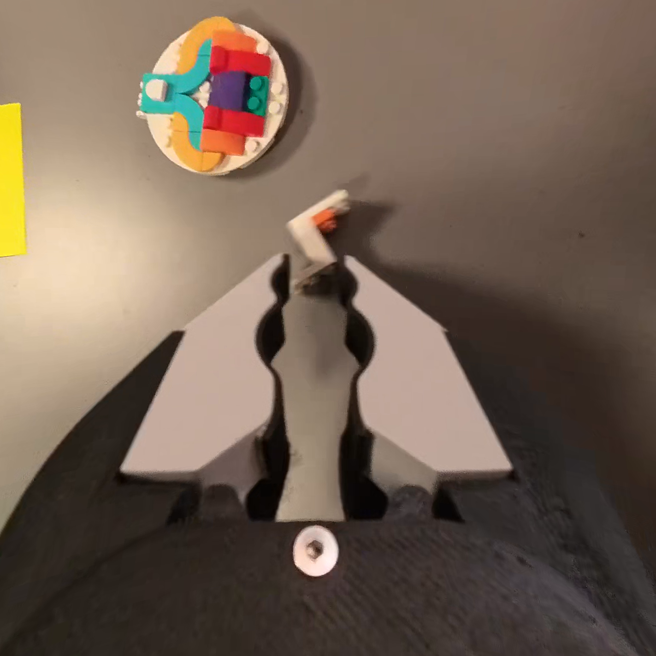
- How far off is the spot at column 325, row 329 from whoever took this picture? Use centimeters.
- Roughly 15.9 centimeters from the viewpoint.
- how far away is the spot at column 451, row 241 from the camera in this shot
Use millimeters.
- The depth is 148 millimeters.
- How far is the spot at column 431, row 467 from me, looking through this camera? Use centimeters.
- Its depth is about 6.7 centimeters.
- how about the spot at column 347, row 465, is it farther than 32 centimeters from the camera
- no
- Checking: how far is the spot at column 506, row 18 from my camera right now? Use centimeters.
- That's 13.8 centimeters.
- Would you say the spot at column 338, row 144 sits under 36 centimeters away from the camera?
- yes
